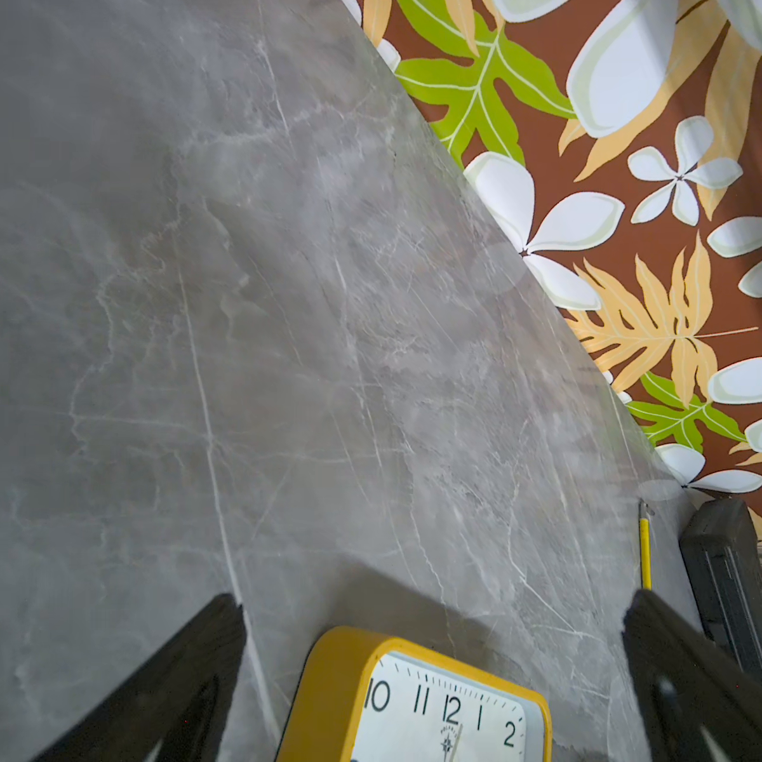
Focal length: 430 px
do i go right to grab the yellow alarm? Yes or no?
Answer: no
Tell me how much farther the gripper must advance to line up with the yellow alarm. Roughly is fine.
Answer: I'd say 47 mm.
wrist camera vertical offset from the gripper's centerline to the yellow alarm
Roughly is fine.
Answer: It's 120 mm down.
